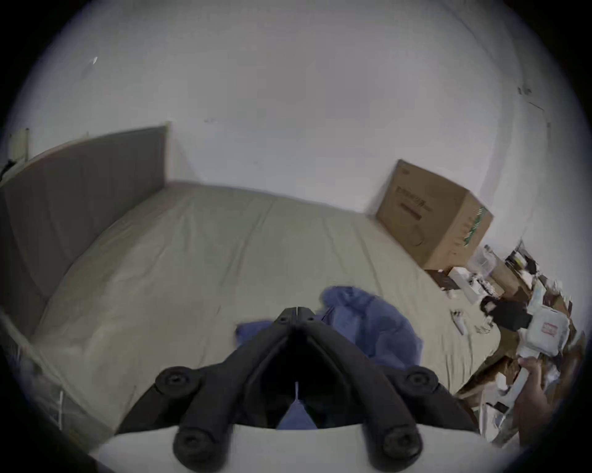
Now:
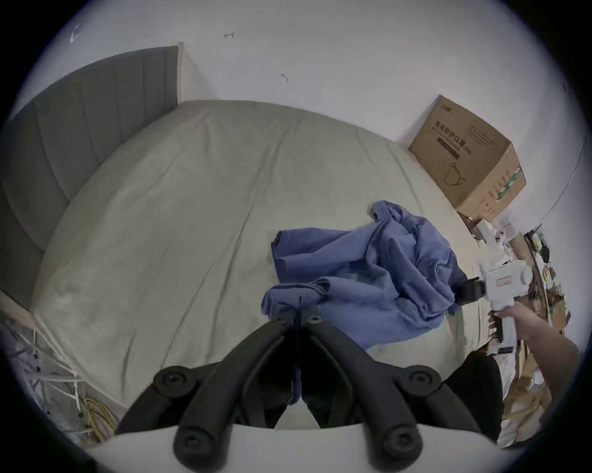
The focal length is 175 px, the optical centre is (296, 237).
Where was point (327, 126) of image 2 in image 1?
[294, 211]
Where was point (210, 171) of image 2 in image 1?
[189, 268]
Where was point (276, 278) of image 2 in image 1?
hidden
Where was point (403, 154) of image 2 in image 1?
[367, 226]
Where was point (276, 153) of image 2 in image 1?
[244, 249]
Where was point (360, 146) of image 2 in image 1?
[323, 228]
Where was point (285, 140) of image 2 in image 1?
[253, 234]
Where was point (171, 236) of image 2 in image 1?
[160, 322]
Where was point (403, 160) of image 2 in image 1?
[366, 233]
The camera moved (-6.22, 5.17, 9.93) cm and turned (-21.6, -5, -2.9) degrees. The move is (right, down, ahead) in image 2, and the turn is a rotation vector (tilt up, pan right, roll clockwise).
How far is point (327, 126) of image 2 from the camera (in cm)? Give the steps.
Same point in image 1: (294, 211)
Lens distortion: too large to triangulate
Depth ≈ 70.2 cm
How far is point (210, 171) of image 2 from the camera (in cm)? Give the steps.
Same point in image 1: (189, 268)
Lens distortion: too large to triangulate
Depth ≈ 34.1 cm
